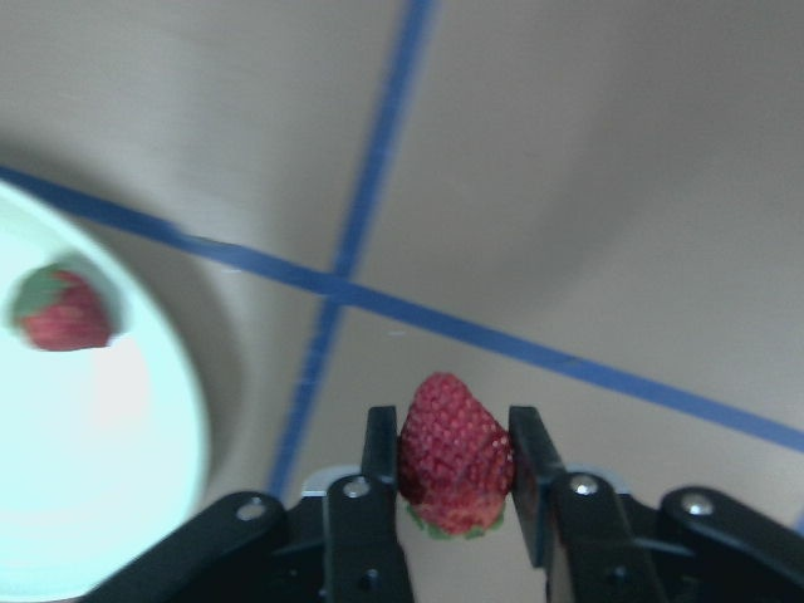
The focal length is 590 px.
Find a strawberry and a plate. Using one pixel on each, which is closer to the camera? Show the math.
Strawberry: pixel (456, 455), depth ~ 13.6 cm
Plate: pixel (104, 432), depth ~ 24.5 cm
Compare the depths: 13.6 < 24.5
Answer: strawberry
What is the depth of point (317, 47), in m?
0.198
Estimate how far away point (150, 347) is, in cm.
22.4
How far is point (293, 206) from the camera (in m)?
0.218
